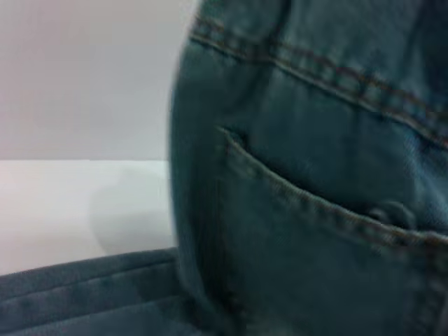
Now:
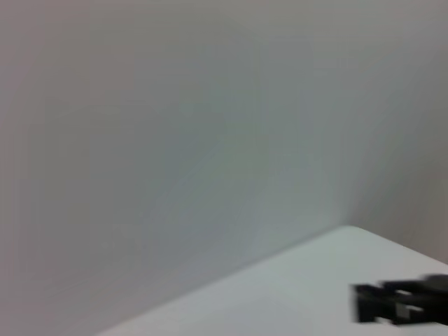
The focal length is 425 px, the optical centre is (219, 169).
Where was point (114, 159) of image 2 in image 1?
out of view
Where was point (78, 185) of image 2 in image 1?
out of view
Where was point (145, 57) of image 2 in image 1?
out of view
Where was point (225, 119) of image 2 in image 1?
out of view
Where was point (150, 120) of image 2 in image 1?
out of view
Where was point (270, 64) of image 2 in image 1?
out of view
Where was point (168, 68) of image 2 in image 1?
out of view
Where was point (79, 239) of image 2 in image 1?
out of view
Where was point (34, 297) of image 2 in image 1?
out of view
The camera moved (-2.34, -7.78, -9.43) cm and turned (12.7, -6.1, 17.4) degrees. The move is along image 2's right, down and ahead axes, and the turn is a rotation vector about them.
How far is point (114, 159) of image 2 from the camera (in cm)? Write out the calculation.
Match in image 1: out of view, so can't triangulate
Estimated depth ≈ 43.4 cm
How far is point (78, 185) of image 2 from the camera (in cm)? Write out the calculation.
Match in image 1: out of view, so can't triangulate
Estimated depth ≈ 41.6 cm
